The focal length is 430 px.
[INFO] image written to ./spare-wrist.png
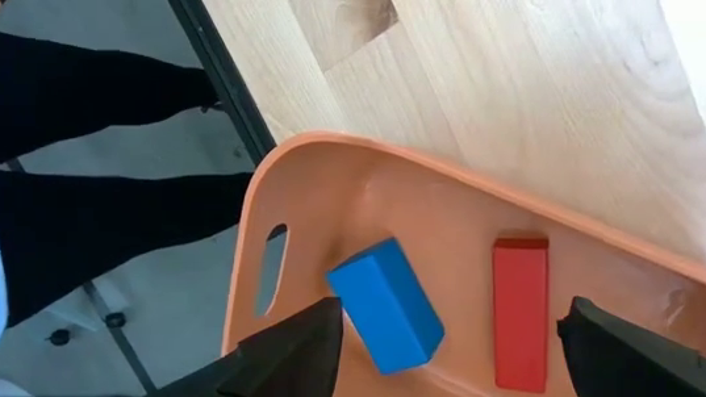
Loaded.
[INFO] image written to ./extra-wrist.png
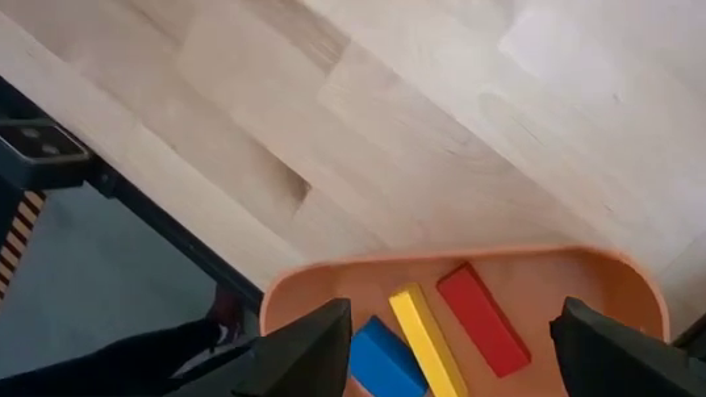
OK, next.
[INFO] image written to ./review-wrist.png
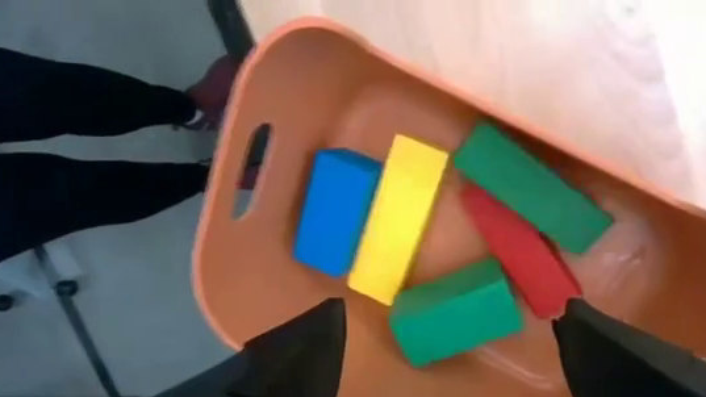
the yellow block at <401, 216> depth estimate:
218 mm.
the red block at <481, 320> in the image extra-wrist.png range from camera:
275 mm.
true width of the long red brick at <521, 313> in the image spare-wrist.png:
25 mm.
